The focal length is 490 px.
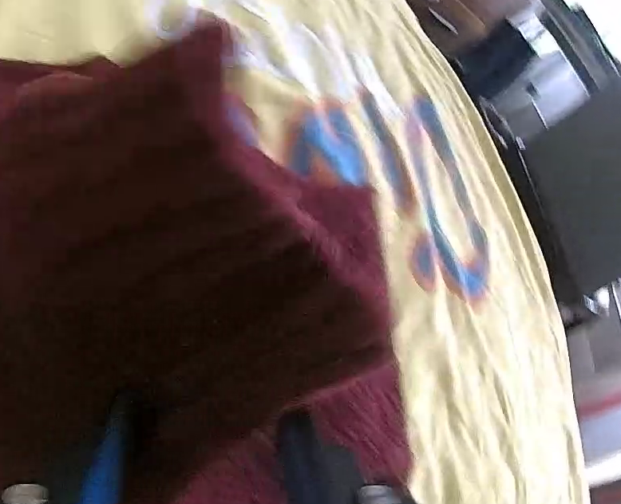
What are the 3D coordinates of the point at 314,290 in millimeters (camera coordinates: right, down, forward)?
(1, 8, 103)

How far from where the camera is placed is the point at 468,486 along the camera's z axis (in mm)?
308

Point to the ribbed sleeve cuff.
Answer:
(195, 223)

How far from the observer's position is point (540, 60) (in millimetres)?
1633

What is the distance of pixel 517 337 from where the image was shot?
45.1 cm

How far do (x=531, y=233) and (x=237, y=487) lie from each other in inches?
21.17

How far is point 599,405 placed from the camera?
140.4cm

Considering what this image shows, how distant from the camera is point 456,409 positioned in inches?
12.87

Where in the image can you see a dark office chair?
(618, 185)

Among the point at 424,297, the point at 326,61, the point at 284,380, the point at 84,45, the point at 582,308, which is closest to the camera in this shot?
the point at 284,380

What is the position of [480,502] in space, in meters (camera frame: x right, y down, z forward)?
(0.136, 0.179, 0.314)

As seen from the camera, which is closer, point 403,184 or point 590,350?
point 403,184

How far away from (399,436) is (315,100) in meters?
0.245

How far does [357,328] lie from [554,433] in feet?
1.531

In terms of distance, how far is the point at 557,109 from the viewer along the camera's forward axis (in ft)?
5.308

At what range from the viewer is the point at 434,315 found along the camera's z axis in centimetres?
34.7

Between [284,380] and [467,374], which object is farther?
[467,374]

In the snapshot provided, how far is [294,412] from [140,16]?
0.905ft

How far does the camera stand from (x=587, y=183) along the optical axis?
966mm
